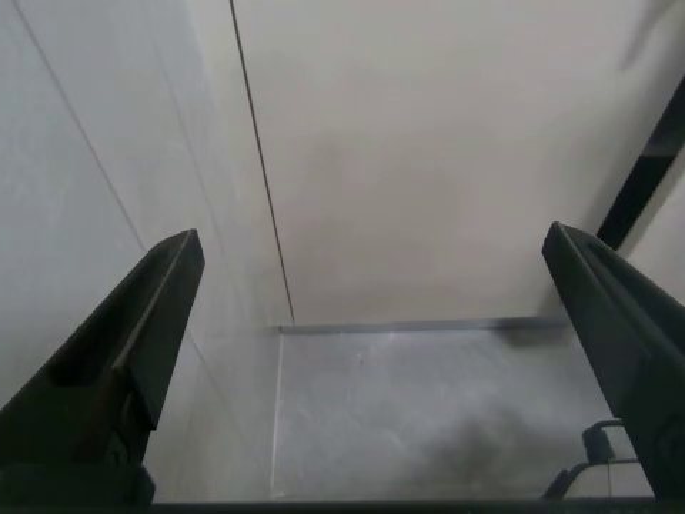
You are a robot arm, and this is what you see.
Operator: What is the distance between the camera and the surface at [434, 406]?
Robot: Maybe 29.0 in.
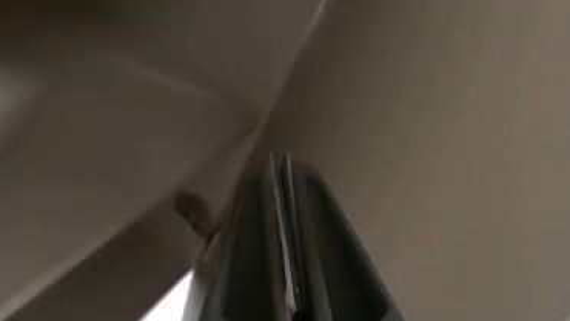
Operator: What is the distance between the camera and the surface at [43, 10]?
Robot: Maybe 20.6 in.
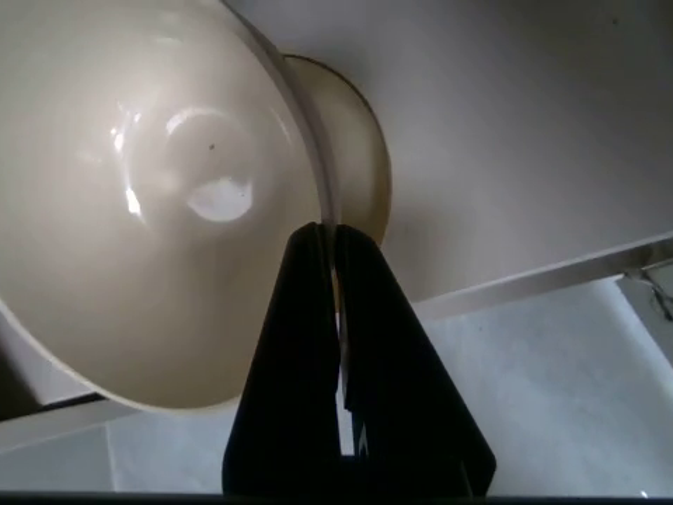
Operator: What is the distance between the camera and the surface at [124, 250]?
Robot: Maybe 8.4 in.
